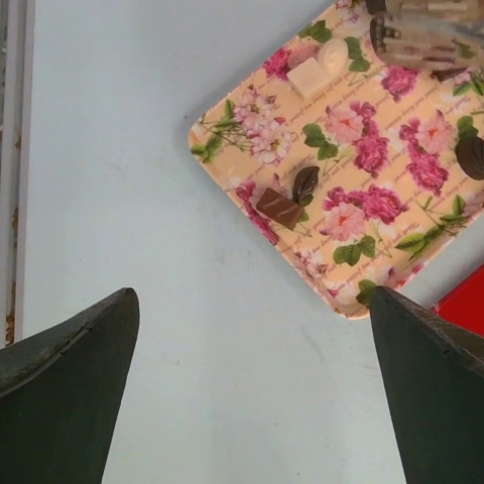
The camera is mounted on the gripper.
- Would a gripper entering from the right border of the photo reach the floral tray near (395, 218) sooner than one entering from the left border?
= yes
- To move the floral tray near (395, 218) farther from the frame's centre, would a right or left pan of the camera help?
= left
